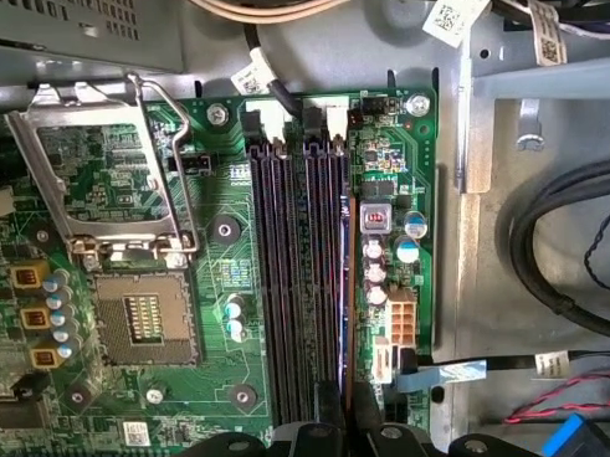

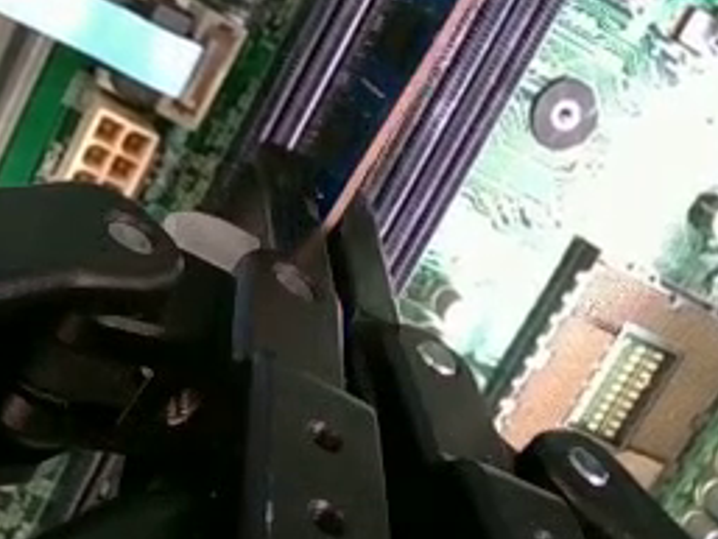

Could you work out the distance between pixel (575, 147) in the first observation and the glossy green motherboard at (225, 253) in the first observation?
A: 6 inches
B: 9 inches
A
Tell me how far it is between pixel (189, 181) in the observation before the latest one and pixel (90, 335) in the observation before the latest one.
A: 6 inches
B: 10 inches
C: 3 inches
C
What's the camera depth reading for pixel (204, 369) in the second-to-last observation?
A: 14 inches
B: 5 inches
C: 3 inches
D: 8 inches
D
